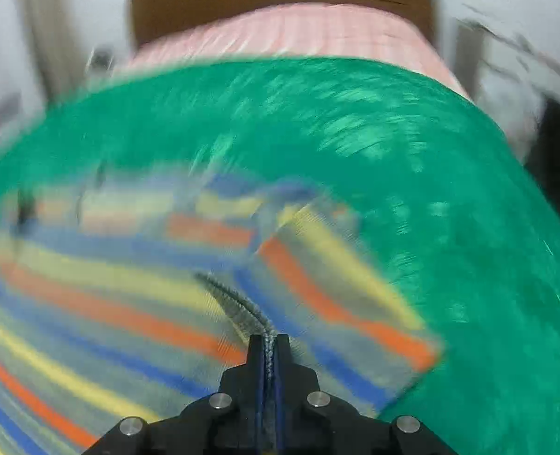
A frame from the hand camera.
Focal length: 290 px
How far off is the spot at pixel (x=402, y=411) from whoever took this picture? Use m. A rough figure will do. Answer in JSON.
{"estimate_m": 0.12}
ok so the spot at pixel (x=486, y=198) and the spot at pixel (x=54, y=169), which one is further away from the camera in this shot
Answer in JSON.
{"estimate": "spot at pixel (x=54, y=169)"}
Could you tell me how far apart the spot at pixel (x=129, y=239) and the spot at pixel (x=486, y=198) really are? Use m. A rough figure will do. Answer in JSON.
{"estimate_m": 0.34}
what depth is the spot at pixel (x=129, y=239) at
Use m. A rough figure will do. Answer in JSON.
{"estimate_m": 0.22}
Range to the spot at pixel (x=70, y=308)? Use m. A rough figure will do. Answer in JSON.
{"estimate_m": 0.17}
